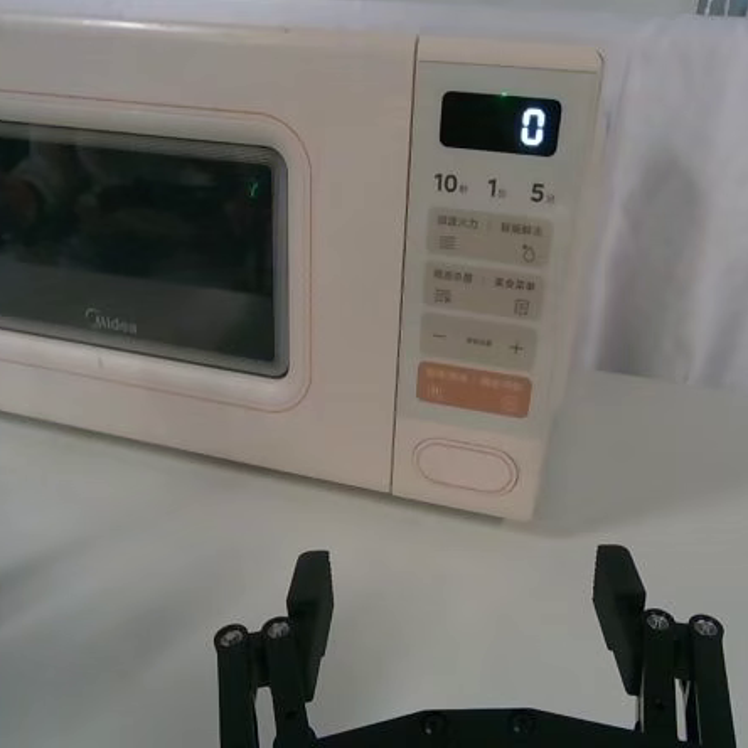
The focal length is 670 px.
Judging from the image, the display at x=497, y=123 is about 0.051 m long.
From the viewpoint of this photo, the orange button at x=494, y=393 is 0.337 m away.
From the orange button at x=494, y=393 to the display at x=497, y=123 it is 0.130 m.
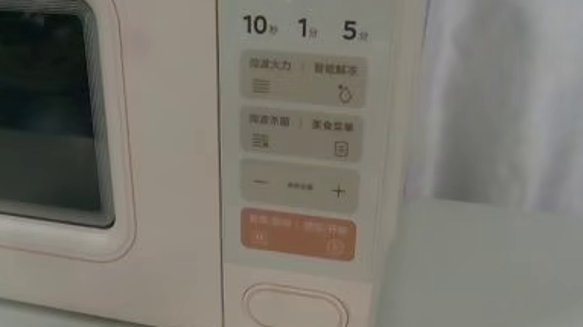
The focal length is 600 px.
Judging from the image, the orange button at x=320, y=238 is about 0.059 m long.
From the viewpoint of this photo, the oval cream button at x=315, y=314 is 0.318 m away.
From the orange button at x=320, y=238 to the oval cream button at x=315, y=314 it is 0.046 m.
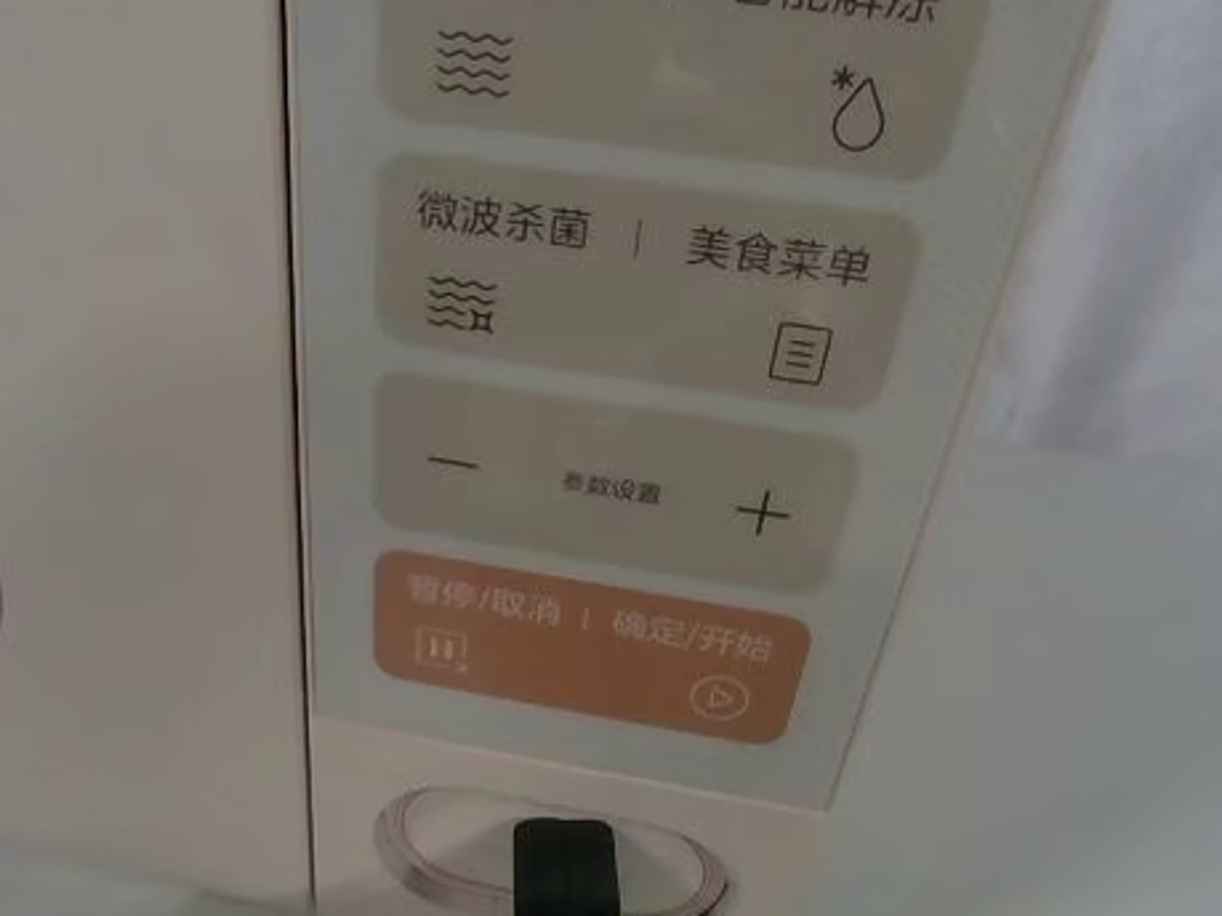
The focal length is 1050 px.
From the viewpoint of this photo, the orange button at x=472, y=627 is 0.145 m away.
